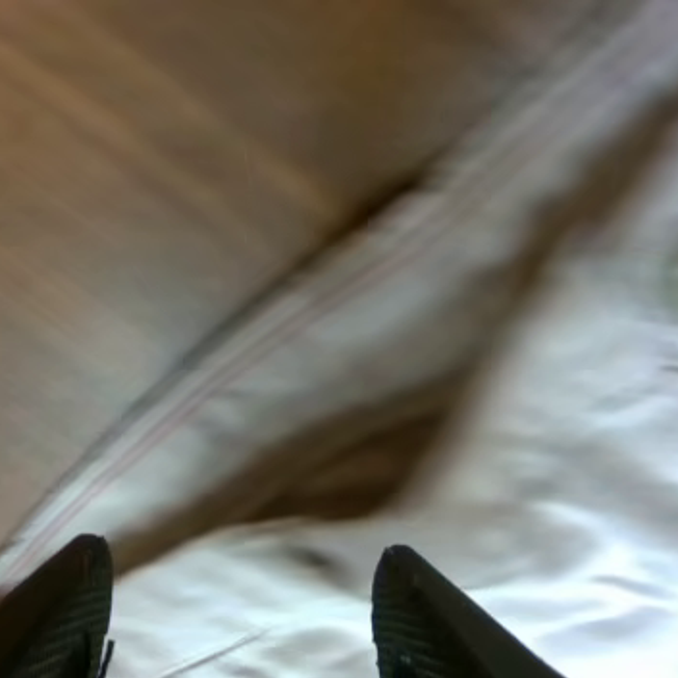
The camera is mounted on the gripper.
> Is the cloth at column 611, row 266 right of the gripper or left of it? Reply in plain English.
It's right for the cloth at column 611, row 266.
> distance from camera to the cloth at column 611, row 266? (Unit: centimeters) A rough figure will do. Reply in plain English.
It's 13 cm away.
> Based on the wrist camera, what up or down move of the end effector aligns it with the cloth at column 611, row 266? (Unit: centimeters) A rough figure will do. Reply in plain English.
Around 3 cm up, I think.
